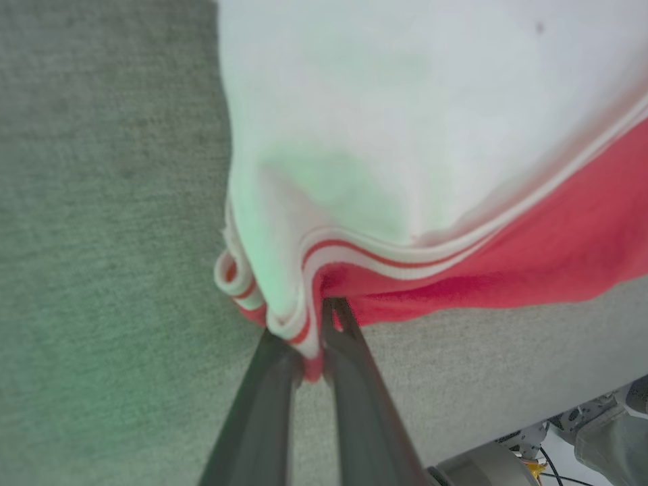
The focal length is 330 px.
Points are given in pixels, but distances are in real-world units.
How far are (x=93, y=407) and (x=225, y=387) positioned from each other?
3.8cm

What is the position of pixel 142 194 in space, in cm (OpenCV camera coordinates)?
(-4.5, -1.2, 8.0)

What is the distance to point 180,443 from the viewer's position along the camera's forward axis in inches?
4.28

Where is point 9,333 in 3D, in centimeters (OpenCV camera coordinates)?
(-8.0, 2.3, 8.0)

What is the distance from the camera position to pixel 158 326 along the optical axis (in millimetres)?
93

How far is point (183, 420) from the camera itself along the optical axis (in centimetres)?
10.7

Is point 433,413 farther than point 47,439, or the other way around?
point 433,413

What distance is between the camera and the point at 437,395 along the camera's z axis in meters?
0.157

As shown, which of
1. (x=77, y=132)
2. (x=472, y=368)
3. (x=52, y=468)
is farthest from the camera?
(x=472, y=368)

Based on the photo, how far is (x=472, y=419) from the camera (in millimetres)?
178

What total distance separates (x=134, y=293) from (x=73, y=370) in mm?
28

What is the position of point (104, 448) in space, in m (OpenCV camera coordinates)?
(-0.068, 0.064, 0.101)

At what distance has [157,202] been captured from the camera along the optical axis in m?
0.081

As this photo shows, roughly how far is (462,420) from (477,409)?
0.010m

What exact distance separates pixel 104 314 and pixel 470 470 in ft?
1.431

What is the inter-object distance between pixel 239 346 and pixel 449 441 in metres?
0.141

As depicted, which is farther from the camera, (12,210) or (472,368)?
(472,368)

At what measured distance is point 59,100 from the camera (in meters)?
0.067

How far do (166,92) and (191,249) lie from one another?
39 millimetres

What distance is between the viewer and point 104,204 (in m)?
0.078

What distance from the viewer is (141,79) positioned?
7.1 centimetres

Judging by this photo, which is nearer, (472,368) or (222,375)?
(222,375)

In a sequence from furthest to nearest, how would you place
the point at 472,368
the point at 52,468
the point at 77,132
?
the point at 472,368 > the point at 52,468 > the point at 77,132
